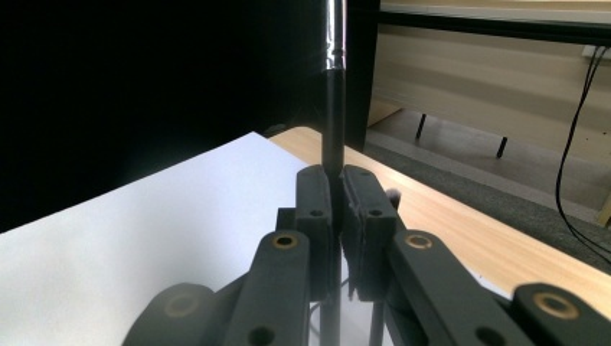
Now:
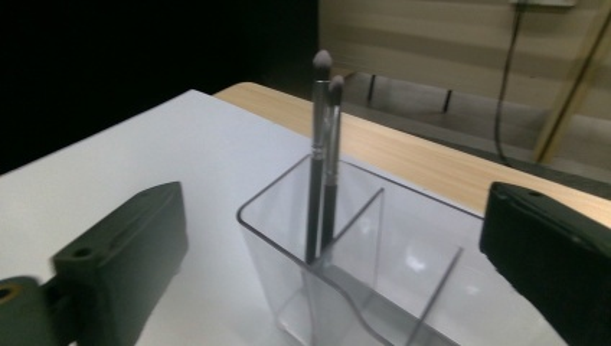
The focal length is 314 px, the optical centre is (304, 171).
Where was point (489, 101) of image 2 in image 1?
[550, 152]
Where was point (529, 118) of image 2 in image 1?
[597, 175]
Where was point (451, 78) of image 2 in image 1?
[511, 126]
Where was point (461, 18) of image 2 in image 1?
[525, 66]
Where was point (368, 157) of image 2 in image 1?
[419, 226]
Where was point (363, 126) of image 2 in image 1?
[416, 188]
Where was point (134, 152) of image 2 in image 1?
[195, 191]
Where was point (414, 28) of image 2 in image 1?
[472, 72]
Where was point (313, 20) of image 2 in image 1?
[369, 60]
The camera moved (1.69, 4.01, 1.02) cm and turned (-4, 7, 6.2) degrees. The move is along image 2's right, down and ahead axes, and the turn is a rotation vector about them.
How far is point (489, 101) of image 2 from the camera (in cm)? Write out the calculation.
In image 1: (550, 152)
Lens distortion: small
Without the rotation = (550, 152) rotated by (4, -7, -6.2) degrees = (491, 110)
Disparity in y = 110 - 101 = 9 px, too small to triangulate
Depth by eye ≈ 166.7 cm
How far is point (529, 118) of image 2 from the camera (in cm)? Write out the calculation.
In image 1: (597, 175)
Lens distortion: small
Without the rotation = (597, 175) rotated by (4, -7, -6.2) degrees = (531, 127)
Disparity in y = 127 - 118 = 9 px, too small to triangulate
Depth by eye ≈ 148.6 cm
